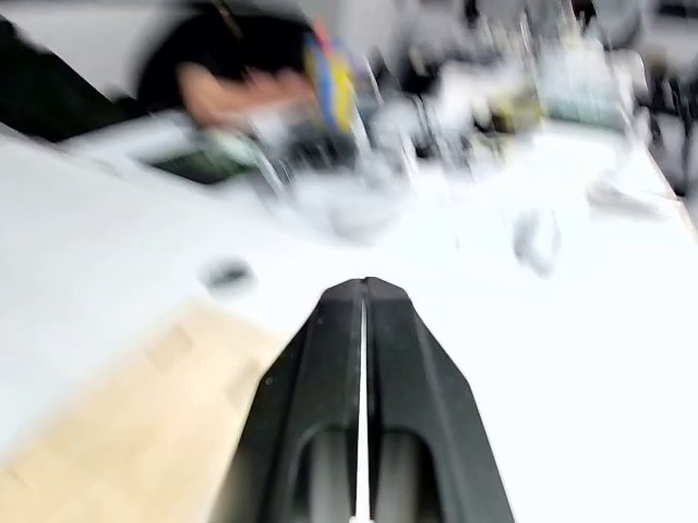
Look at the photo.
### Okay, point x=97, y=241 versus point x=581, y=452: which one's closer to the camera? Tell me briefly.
Point x=581, y=452 is in front.

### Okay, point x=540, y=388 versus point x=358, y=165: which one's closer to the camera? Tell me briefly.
Point x=540, y=388 is in front.

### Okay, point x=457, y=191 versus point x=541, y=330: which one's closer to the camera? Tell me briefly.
Point x=541, y=330 is in front.

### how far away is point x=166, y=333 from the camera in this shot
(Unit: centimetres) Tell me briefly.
About 33.5 cm from the camera.

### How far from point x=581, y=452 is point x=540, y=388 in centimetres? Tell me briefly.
5.9 cm

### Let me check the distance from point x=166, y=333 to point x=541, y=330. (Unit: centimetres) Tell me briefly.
It comes to 39.7 cm.

